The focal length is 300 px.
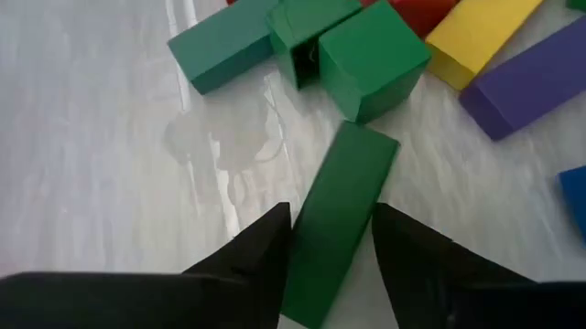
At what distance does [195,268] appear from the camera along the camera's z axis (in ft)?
0.21

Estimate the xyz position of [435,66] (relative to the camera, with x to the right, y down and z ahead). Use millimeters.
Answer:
(61, -44, 128)

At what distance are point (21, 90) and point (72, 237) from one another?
0.09m

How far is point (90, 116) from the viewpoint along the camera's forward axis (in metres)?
0.14

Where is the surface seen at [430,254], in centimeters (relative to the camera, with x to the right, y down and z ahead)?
(3.1, 2.0, 6.6)

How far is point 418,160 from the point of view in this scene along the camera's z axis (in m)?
0.12

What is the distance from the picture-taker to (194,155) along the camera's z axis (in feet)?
0.44

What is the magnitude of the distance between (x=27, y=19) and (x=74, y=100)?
0.06 meters

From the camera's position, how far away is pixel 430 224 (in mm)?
119

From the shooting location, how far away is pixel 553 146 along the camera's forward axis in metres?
0.12

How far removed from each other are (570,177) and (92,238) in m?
0.20

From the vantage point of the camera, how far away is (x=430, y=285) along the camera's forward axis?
2.51 inches

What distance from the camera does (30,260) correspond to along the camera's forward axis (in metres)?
0.13

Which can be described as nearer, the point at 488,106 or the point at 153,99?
the point at 488,106

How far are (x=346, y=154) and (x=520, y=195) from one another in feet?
0.25

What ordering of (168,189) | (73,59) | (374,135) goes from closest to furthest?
1. (374,135)
2. (168,189)
3. (73,59)

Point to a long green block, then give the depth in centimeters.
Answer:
(338,220), 10.3 centimeters

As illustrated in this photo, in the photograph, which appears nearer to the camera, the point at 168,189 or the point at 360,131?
the point at 360,131
